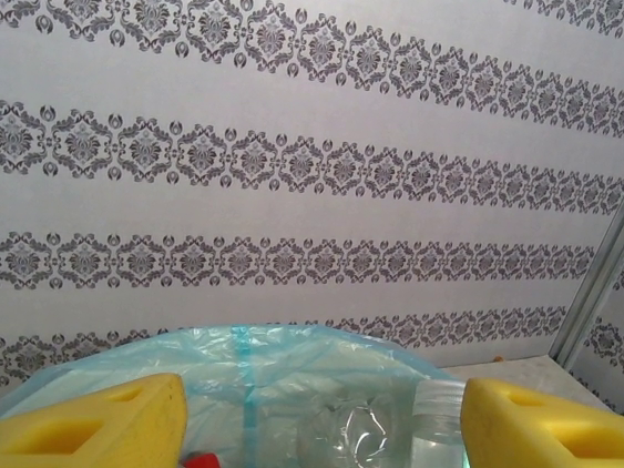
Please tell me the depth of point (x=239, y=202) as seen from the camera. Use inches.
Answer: Looks like 21.0 in.
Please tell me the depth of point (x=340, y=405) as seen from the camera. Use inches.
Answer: Looks like 10.1 in.
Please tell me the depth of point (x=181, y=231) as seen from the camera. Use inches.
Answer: Looks like 20.5 in.
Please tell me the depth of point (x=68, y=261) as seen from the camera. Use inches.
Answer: Looks like 19.3 in.
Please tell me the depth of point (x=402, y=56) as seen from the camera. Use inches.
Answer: Looks like 20.7 in.
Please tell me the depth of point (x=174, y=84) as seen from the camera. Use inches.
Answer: Looks like 17.8 in.
